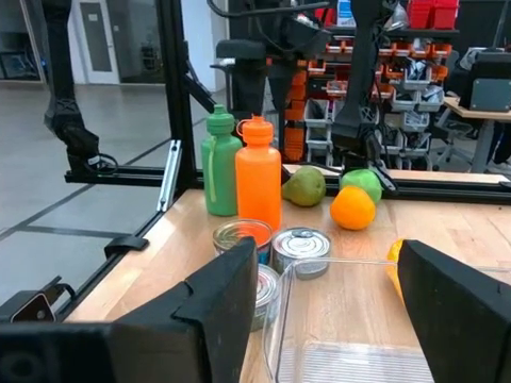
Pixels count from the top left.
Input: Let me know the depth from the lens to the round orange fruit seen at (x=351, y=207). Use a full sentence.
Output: The round orange fruit seen at (x=351, y=207) is at a depth of 0.569m.
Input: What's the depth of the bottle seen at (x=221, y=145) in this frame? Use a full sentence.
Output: The range from the camera to the bottle seen at (x=221, y=145) is 0.577m.
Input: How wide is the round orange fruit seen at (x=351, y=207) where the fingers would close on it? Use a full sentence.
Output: The breadth of the round orange fruit seen at (x=351, y=207) is about 0.071m.
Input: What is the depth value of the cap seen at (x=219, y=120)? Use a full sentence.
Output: The depth of the cap seen at (x=219, y=120) is 0.570m.
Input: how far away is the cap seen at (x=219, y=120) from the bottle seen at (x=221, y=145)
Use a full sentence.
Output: The vector from the bottle seen at (x=221, y=145) to the cap seen at (x=219, y=120) has a length of 0.040m.
